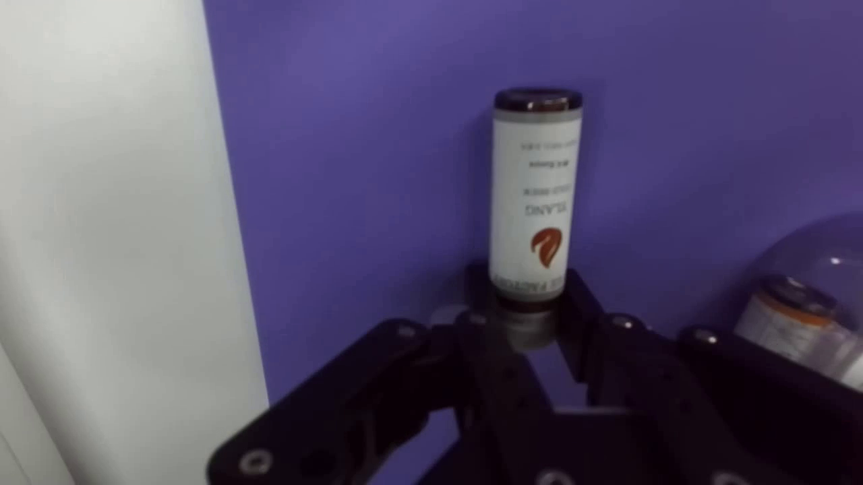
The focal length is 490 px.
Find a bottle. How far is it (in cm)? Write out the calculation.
Position in the image: (537, 113)
Edges: (491, 193), (573, 197)
Apparent size = √((573 - 491)² + (197 - 193)²) = 82 px
Actual size ≈ 2.3 cm
Distance from the camera = focal length × actual size / apparent size = 490 × 2.3 / 82 = 13.7 cm
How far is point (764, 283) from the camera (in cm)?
17.9
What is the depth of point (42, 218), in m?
0.168
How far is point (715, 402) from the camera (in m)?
0.119
